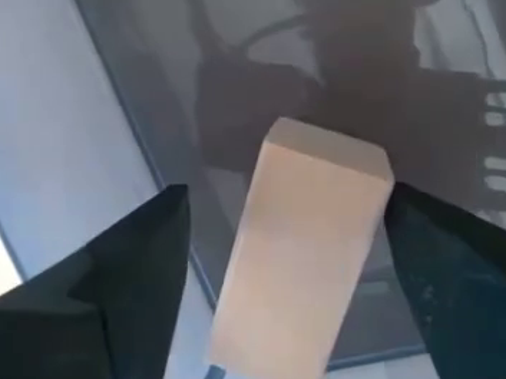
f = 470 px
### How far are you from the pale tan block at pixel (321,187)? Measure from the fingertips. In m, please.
0.015 metres

